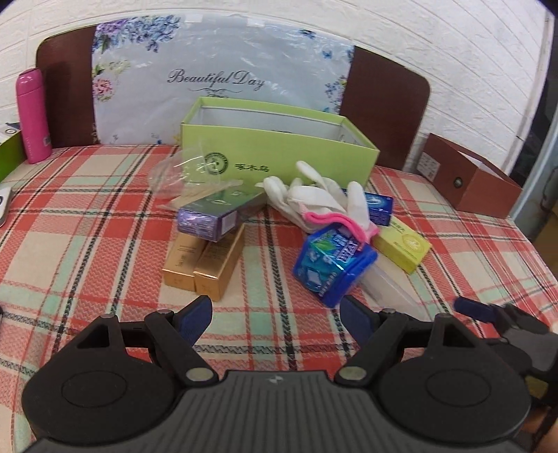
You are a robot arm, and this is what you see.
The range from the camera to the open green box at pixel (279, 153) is 33.5 cm.
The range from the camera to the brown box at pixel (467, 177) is 42.3 cm.
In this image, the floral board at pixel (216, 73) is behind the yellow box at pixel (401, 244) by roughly 7.0 cm.
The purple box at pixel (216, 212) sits 21.2 cm from the camera.
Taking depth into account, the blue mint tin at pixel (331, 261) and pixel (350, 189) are 12.5 cm apart.
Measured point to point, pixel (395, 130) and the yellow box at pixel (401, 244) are 32.8 cm apart.
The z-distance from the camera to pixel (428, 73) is 42.9 cm.
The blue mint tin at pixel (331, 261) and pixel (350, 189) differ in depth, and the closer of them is the blue mint tin at pixel (331, 261).
